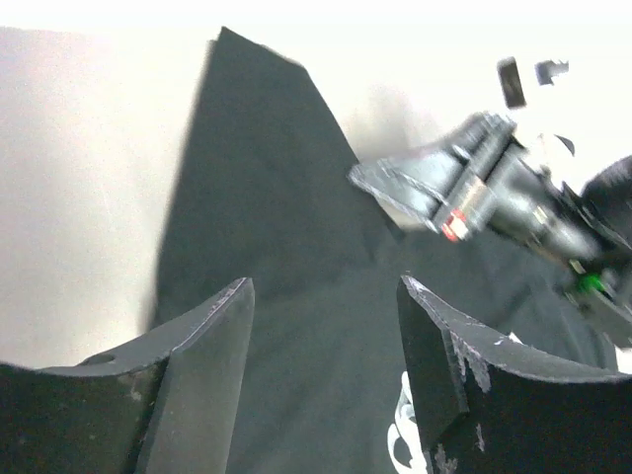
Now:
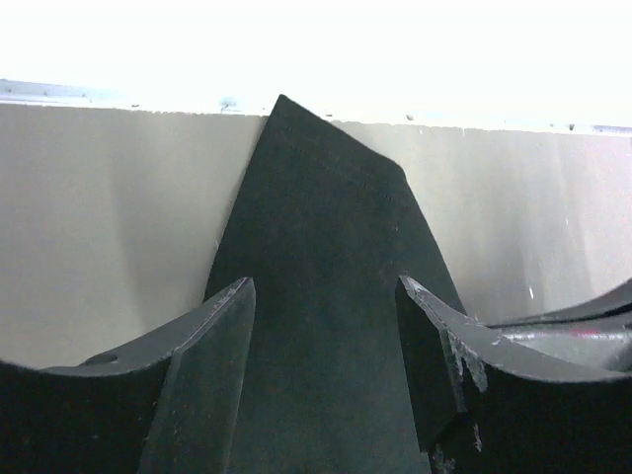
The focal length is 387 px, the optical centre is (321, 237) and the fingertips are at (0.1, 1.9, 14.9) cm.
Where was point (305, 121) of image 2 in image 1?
[243, 48]
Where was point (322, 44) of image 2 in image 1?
out of view
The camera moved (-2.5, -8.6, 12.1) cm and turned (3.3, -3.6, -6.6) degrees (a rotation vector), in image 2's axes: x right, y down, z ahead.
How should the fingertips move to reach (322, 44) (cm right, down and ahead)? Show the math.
Same point in image 1: out of view, so can't triangulate
Estimated depth ~ 18.8 cm
Right of the camera = (x - centre x) * depth / focal length = (322 - 321) * 18.8 / 387 = 0.0 cm
Down from the camera = (y - centre y) * depth / focal length = (44 - 237) * 18.8 / 387 = -9.4 cm
From the fingertips = (right, down, depth) - fingertips = (0.0, -9.4, 18.8) - (0.1, 1.9, 14.9) = (-0.1, -11.3, 3.9) cm
Between the fingers? no
